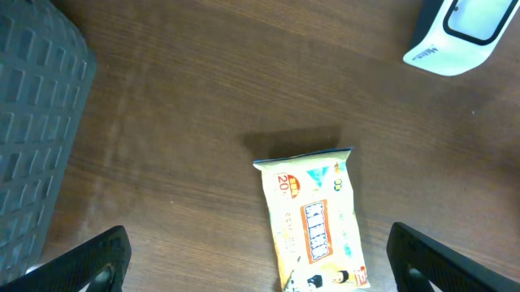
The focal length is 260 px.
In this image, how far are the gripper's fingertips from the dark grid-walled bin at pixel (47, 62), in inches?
10.4 in
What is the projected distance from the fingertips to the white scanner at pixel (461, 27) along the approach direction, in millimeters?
288 mm
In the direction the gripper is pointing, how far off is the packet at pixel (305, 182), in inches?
8.5 in
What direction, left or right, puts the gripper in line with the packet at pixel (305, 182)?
Right
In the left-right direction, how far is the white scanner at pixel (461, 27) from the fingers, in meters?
0.250 m to the right
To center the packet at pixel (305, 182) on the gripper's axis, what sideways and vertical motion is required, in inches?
2.3 in to the right, 4.7 in down
